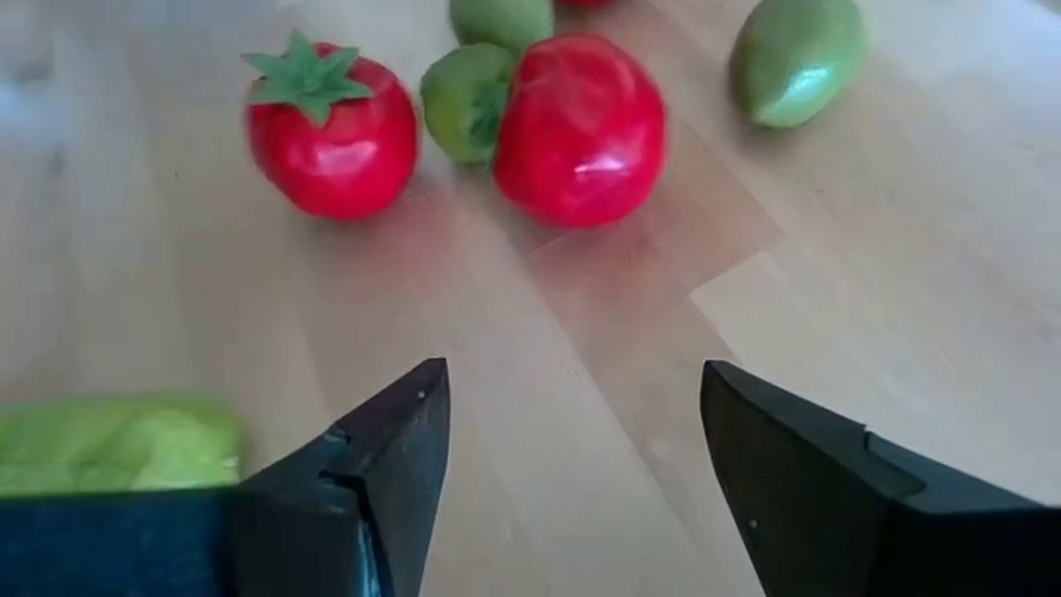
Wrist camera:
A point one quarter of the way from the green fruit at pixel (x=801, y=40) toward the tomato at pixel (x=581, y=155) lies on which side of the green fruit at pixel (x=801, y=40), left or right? left
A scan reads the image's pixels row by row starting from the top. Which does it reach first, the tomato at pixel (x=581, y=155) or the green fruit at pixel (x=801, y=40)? the green fruit
